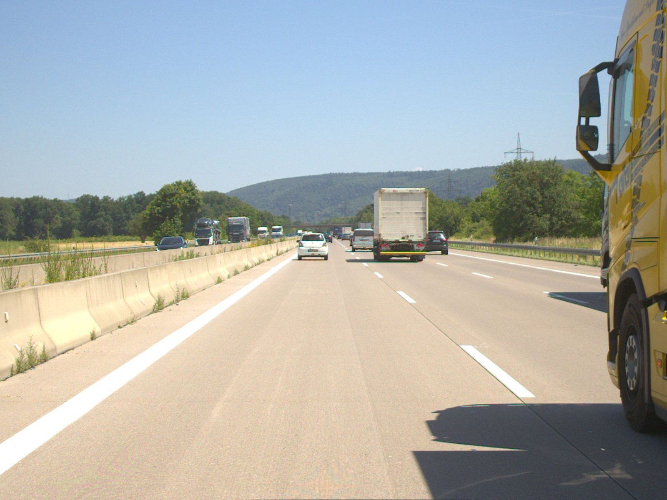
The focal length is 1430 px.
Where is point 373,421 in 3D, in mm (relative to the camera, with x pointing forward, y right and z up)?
(11424, 319, -1367)

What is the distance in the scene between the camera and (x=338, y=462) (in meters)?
9.49

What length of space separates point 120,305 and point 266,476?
14068 mm

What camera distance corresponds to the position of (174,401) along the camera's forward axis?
12664 mm

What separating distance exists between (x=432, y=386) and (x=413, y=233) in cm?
5901

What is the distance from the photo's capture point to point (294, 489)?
8458 mm

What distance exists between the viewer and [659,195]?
1022cm

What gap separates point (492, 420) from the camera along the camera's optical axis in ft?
37.7

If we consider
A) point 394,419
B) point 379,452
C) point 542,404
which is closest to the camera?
point 379,452

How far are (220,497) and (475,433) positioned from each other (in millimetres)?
3185

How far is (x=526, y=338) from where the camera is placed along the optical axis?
20318 mm

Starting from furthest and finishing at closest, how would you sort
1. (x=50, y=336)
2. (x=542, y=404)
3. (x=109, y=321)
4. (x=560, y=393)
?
(x=109, y=321), (x=50, y=336), (x=560, y=393), (x=542, y=404)

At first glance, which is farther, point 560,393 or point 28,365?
point 28,365

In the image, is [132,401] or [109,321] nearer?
[132,401]

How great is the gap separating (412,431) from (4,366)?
521cm

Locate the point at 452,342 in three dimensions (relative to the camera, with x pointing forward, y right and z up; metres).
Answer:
(19.58, 1.64, -1.26)

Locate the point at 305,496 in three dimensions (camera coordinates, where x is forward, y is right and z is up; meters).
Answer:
(8.29, -0.16, -1.42)

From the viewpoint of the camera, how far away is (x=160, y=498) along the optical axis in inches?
321

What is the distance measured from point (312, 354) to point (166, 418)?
5936 mm

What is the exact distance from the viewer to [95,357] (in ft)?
56.1

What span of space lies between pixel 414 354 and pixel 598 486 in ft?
29.5

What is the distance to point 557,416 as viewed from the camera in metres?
11.8

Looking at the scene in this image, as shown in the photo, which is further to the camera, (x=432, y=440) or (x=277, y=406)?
(x=277, y=406)
